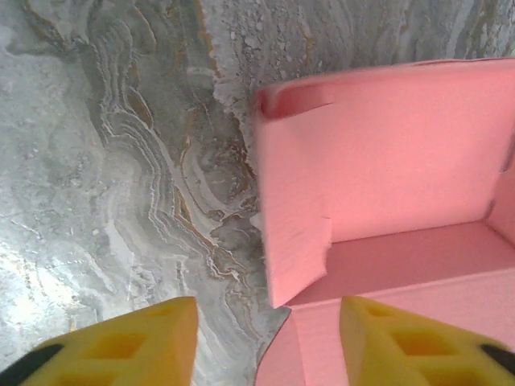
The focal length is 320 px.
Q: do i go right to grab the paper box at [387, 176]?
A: Yes.
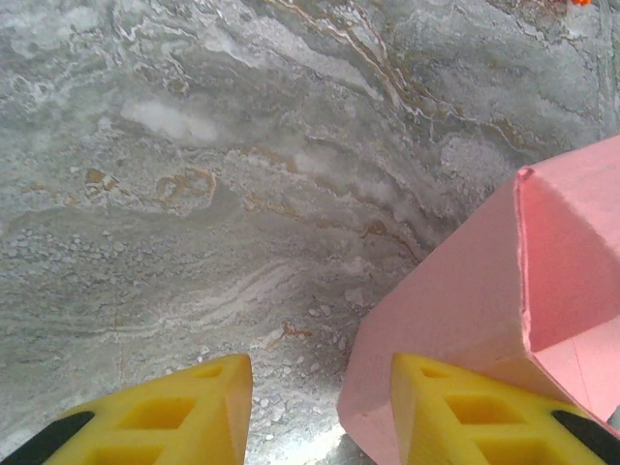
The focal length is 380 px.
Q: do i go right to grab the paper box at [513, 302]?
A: Yes.
